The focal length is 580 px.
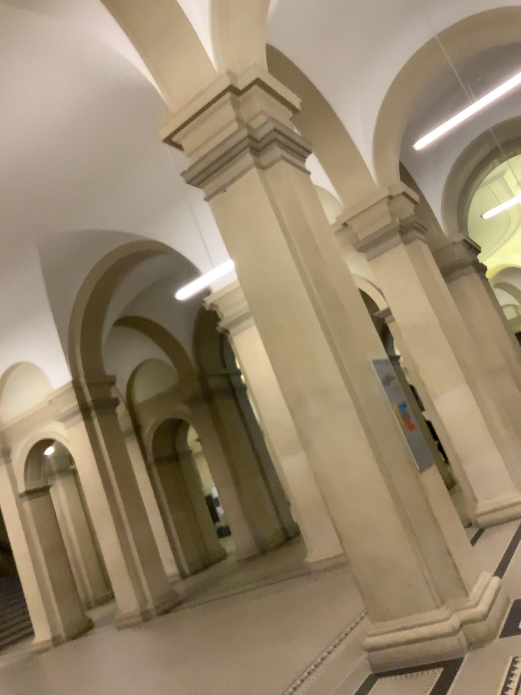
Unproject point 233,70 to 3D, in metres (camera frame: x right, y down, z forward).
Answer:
(-0.22, -2.26, 4.89)

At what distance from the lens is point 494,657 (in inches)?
144

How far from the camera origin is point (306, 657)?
4852 mm

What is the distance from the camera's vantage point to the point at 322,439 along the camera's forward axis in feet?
14.7

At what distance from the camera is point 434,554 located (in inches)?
165

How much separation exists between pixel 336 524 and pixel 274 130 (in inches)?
129

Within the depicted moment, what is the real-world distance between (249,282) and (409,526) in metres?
2.27

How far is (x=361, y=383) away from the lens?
448cm

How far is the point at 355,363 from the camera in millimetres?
4520

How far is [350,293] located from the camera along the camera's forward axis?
486 cm

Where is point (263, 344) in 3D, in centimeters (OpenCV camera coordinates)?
(3, 4, 483)

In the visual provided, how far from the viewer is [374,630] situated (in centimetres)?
423

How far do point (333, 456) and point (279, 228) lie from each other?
6.14ft

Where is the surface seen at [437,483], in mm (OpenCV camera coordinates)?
(1391, 1119, 4566)

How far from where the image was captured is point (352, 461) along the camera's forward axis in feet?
14.3
